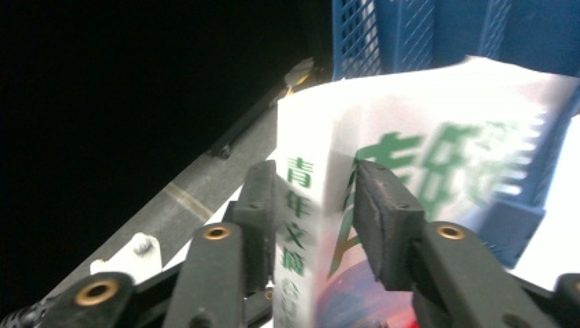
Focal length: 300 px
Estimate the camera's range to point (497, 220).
~24.4 cm
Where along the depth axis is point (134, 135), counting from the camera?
~108.9 cm
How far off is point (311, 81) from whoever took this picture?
~171.4 cm
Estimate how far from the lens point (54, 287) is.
~107.8 cm
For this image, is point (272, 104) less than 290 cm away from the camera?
Yes
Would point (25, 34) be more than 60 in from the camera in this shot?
No
